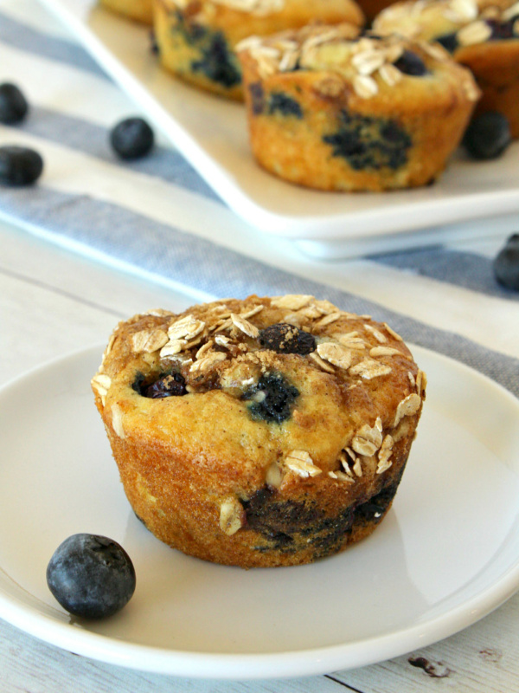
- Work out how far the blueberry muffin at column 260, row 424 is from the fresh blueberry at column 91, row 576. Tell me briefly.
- About 2 inches.
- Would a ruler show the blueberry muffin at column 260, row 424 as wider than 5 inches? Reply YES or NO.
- NO
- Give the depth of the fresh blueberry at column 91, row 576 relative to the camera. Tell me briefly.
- Approximately 9 inches.
